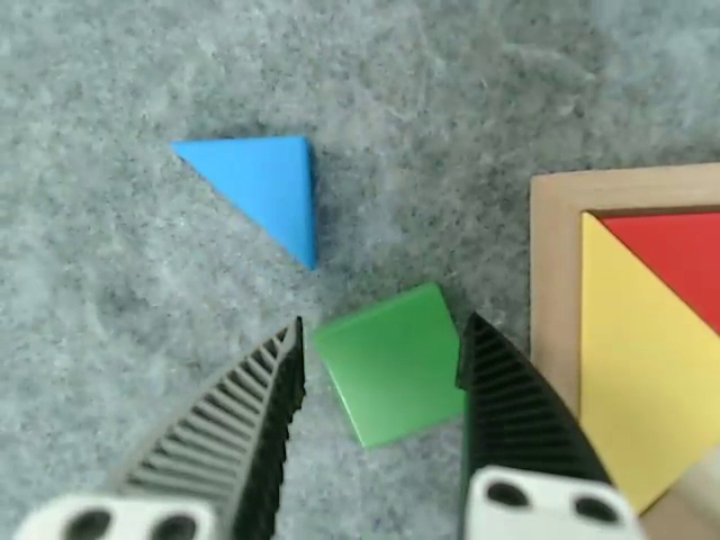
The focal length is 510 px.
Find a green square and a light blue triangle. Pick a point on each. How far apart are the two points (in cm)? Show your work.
Green square: pixel (396, 377), depth ≈ 12.3 cm
Light blue triangle: pixel (264, 186), depth ≈ 11.7 cm
Gap in the image plane ≈ 5.5 cm
Depth gap = 12.3 - 11.7 = 0.6 cm
Distance = sqrt(gap in the image plane^2 + depth gap^2) = sqrt(5.5^2 + 0.6^2) = 5.5 cm
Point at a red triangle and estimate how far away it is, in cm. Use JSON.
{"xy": [675, 253], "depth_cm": 11.1}
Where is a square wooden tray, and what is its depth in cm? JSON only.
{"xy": [551, 282], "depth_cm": 11.5}
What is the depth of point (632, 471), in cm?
12.4
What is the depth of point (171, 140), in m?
0.122
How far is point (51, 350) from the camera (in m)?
0.135
